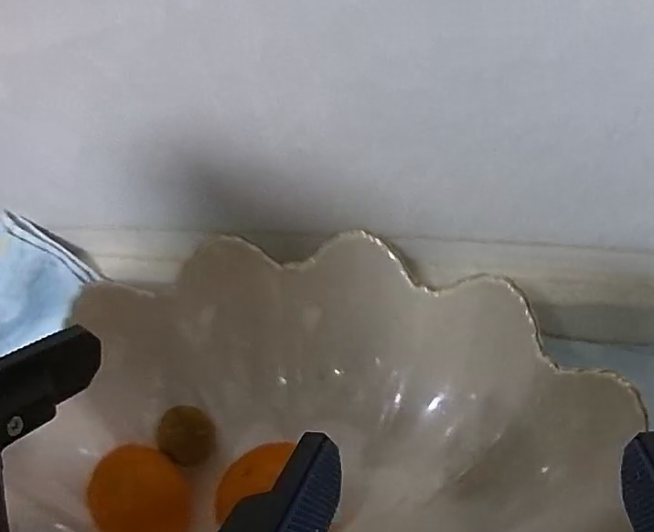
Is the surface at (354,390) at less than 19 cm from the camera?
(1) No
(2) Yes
(1)
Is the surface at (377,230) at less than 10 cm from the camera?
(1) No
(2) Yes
(1)
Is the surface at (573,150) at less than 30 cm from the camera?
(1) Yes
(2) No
(1)
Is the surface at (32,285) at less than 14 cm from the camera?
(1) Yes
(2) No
(2)
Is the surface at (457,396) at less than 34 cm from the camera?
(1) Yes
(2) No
(1)
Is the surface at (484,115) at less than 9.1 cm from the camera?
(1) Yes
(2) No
(2)
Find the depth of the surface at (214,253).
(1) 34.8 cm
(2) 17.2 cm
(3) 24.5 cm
(3)
